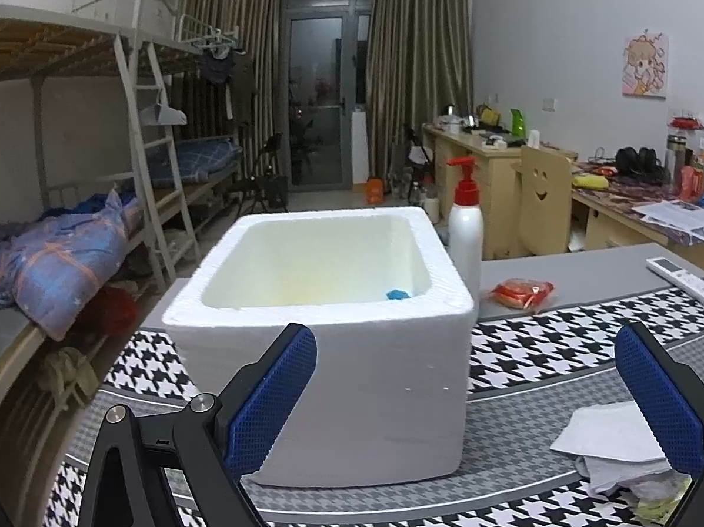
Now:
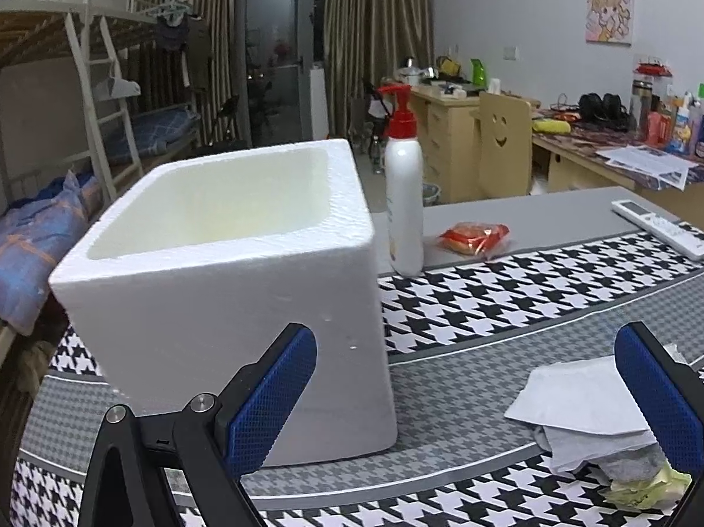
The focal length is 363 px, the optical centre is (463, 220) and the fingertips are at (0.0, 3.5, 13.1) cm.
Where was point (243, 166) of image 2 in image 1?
[329, 225]
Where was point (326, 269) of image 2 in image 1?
[438, 331]
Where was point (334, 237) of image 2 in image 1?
[443, 305]
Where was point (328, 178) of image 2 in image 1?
[418, 248]
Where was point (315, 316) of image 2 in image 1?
[422, 365]
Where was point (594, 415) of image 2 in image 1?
[626, 446]
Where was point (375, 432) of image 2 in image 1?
[445, 459]
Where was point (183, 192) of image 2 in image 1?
[274, 245]
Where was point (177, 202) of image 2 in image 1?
[265, 253]
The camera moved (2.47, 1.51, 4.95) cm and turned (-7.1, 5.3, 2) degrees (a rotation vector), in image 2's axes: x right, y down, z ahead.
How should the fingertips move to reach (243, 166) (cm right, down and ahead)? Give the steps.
Match in image 1: (329, 225)
Lens distortion: too large to triangulate
Estimated depth: about 24.3 cm
Right of the camera: about -17.2 cm
Down from the camera: about -4.2 cm
Offset = (right, down, depth) - fingertips = (-17.2, -4.2, 24.3) - (0.0, 3.5, 13.1) = (-17.2, -7.7, 11.2) cm
Between the fingers? no
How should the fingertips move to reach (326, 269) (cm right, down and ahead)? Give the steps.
Match in image 1: (438, 331)
Lens distortion: small
Corrected for the turn = (438, 331) rotated by (7.1, -5.3, -2) degrees = (408, 286)
Parallax in x = 408 - 326 = 82 px
Pixels from centre = 408 - 463 = -55 px
Depth = (focal length * move right - pixels from centre * move ahead) / parallax = (363 * 2.47 - (-55) * 4.95) / 82 = (896.61 - (-272.25)) / 82 = 1168.86 / 82 = 14.3 cm
Right of the camera: about -5.7 cm
Down from the camera: about 2.0 cm
Offset = (right, down, depth) - fingertips = (-5.7, 2.0, 14.3) - (0.0, 3.5, 13.1) = (-5.7, -1.5, 1.2) cm
Between the fingers? no
